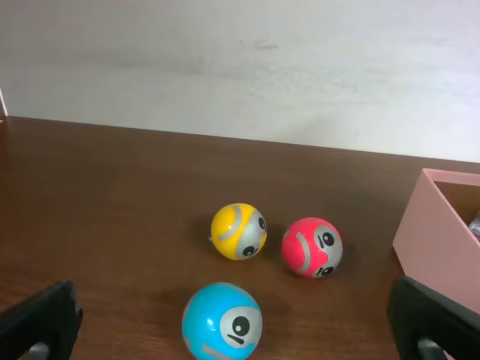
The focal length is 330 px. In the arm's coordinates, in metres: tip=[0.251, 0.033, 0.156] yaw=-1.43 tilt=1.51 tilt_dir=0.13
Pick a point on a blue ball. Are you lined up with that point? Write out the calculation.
Blue ball: pixel (221, 315)
Where the gripper would land, going straight down: below the picture
Offset right in the picture ≈ -0.003 m
Offset up in the picture ≈ 0.080 m
Picture right, in the arm's axes = (cos(yaw), sin(yaw)) = (cos(-1.43), sin(-1.43)) = (0.140, -0.990)
Picture up, in the arm's axes = (-sin(yaw), cos(yaw)) = (0.990, 0.140)
Move = offset right · picture right + offset up · picture up = -0.003 · (0.140, -0.990) + 0.080 · (0.990, 0.140) = (0.079, 0.014) m
New position = tip + move = (0.251, 0.033) + (0.079, 0.014) = (0.330, 0.047) m
Length of the move = √(0.079² + 0.014²) = 0.080 m
Lined up (within 0.02 m)? 0.080 ≥ 0.02, so no
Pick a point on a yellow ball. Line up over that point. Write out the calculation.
Yellow ball: pixel (239, 225)
Where the gripper would land, going straight down: below the picture
Offset right in the picture ≈ 0.011 m
Offset up in the picture ≈ 0.191 m
Picture right, in the arm's axes = (cos(yaw), sin(yaw)) = (cos(-1.43), sin(-1.43)) = (0.140, -0.990)
Picture up, in the arm's axes = (-sin(yaw), cos(yaw)) = (0.990, 0.140)
Move = offset right · picture right + offset up · picture up = 0.011 · (0.140, -0.990) + 0.191 · (0.990, 0.140) = (0.191, 0.016) m
New position = tip + move = (0.251, 0.033) + (0.191, 0.016) = (0.442, 0.049) m
Length of the move = √(0.191² + 0.016²) = 0.192 m
Lined up already (within 0.02 m)? 0.192 ≥ 0.02, so no
